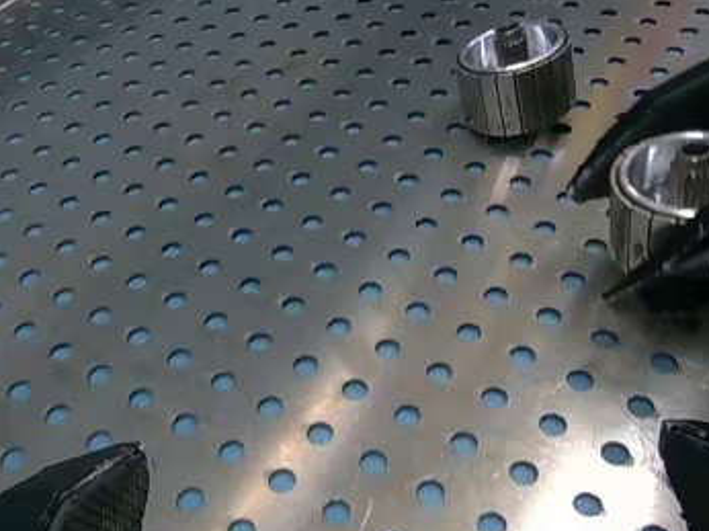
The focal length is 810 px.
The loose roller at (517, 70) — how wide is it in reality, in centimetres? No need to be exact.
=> 4 cm
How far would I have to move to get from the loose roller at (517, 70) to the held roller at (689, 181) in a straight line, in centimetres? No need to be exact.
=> 8 cm
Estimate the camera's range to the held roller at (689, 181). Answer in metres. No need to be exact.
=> 0.18 m
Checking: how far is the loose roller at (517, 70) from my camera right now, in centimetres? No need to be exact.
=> 24 cm
